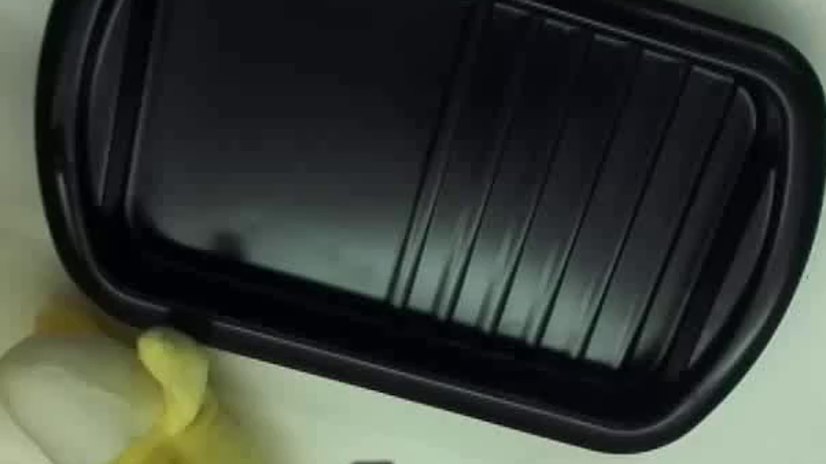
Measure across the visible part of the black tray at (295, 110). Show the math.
Actual size ≈ 26.2 cm
Edges: (40, 55), (806, 262)
Apparent size = √((806 − 40)² + (262 − 55)²) = 793 px
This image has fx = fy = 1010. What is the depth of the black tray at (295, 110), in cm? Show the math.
Depth = focal length × actual size / apparent size = 1010 × 26.2 / 793 = 33.4 cm
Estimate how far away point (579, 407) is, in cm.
37.0
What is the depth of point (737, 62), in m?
0.324
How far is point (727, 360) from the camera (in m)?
0.362
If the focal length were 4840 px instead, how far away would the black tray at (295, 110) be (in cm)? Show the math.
Depth = focal length × actual size / apparent size = 4840 × 26.2 / 793 = 159.9 cm
